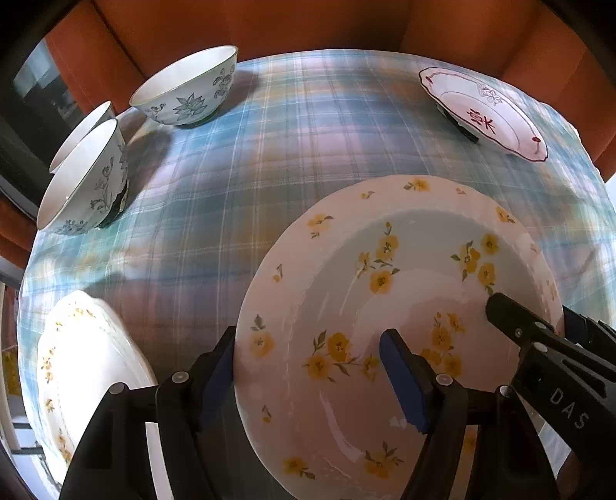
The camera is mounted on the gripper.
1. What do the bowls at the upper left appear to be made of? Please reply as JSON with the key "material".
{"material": "ceramic"}
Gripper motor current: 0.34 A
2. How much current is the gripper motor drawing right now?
The gripper motor is drawing 0.34 A.
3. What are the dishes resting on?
A plaid tablecloth
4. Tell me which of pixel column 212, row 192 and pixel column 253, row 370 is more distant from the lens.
Pixel column 212, row 192.
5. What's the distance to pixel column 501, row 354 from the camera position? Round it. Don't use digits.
Four inches.
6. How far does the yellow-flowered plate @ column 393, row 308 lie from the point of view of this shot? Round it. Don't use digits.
Five inches.
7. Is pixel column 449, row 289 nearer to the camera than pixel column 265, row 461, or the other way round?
Pixel column 265, row 461.
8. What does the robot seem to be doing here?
Picking up or placing a plate
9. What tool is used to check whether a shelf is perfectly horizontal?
A spirit level
